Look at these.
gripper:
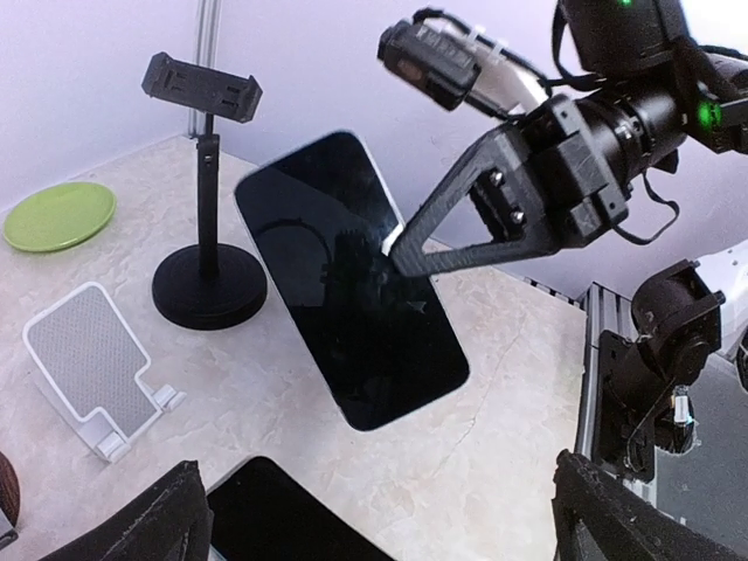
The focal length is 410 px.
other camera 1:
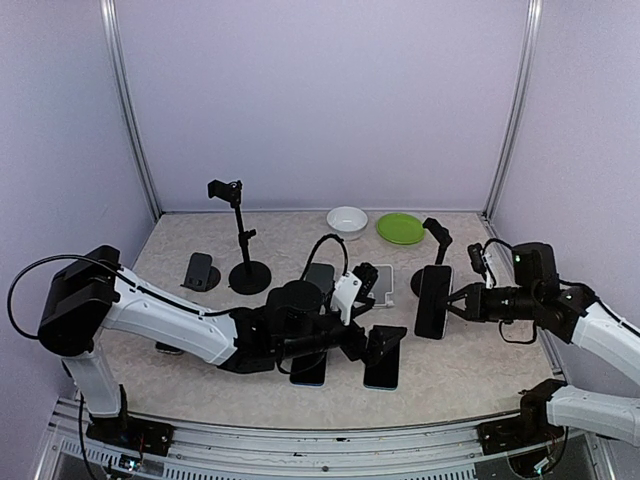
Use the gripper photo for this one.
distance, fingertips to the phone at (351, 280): 11 centimetres.
